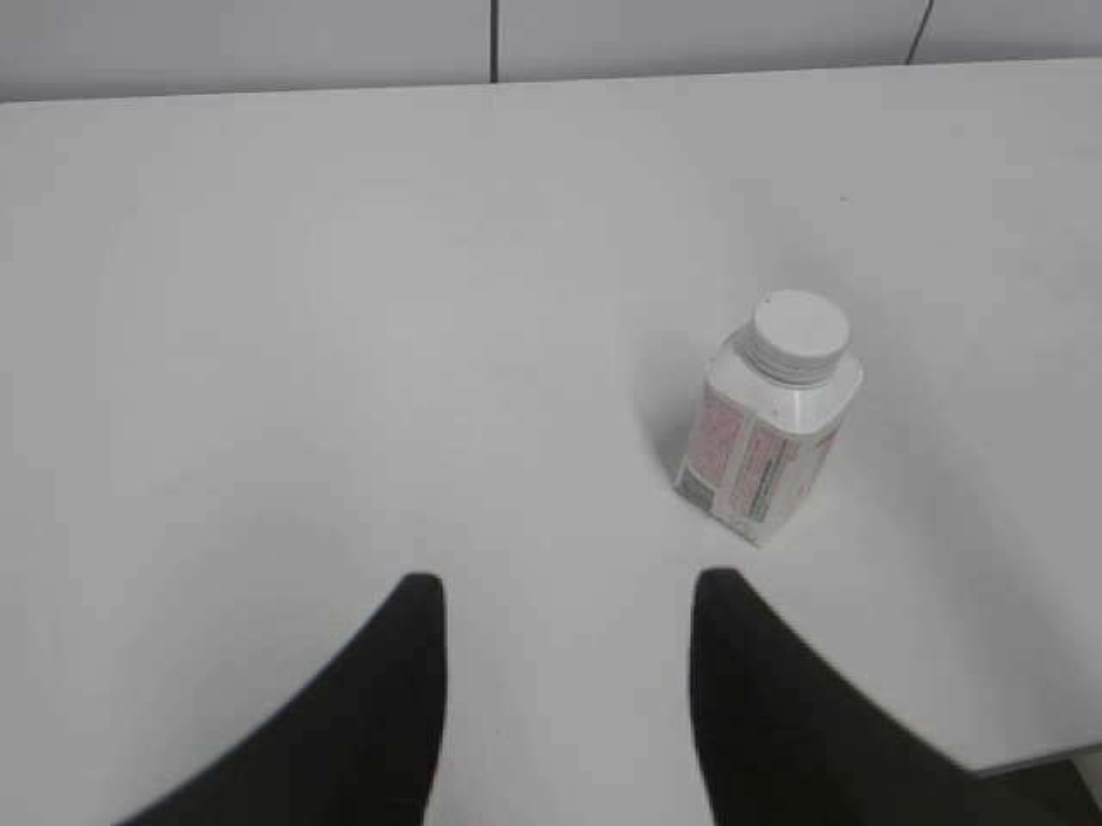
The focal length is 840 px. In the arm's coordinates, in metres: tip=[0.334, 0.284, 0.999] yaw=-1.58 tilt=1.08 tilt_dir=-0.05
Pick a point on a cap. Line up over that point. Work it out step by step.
Cap: at (799, 332)
Going straight down, the gripper lands: below the picture
Gap right in the picture ≈ 0.099 m
Gap up in the picture ≈ 0.176 m
Picture right, in the arm's axes = (cos(yaw), sin(yaw)) = (cos(-1.58), sin(-1.58)) = (-0.009, -1.000)
Picture up, in the arm's axes = (-sin(yaw), cos(yaw)) = (1.000, -0.009)
Move = gap right × picture right + gap up × picture up = 0.099 × (-0.009, -1.000) + 0.176 × (1.000, -0.009) = (0.175, -0.101) m
Target = tip + move = (0.334, 0.284) + (0.175, -0.101) = (0.509, 0.183) m
Distance to move = √(0.175² + (-0.101)²) = 0.202 m
Lined up to begin with (within 0.02 m)? 0.202 ≥ 0.02, so no
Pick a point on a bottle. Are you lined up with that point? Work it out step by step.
Bottle: at (765, 439)
Going straight down, the gripper lands: below the picture
Gap right in the picture ≈ 0.095 m
Gap up in the picture ≈ 0.156 m
Picture right, in the arm's axes = (cos(yaw), sin(yaw)) = (cos(-1.58), sin(-1.58)) = (-0.009, -1.000)
Picture up, in the arm's axes = (-sin(yaw), cos(yaw)) = (1.000, -0.009)
Move = gap right × picture right + gap up × picture up = 0.095 × (-0.009, -1.000) + 0.156 × (1.000, -0.009) = (0.155, -0.096) m
Target = tip + move = (0.334, 0.284) + (0.155, -0.096) = (0.489, 0.188) m
Distance to move = √(0.155² + (-0.096)²) = 0.182 m
Lined up (within 0.02 m)? 0.182 ≥ 0.02, so no
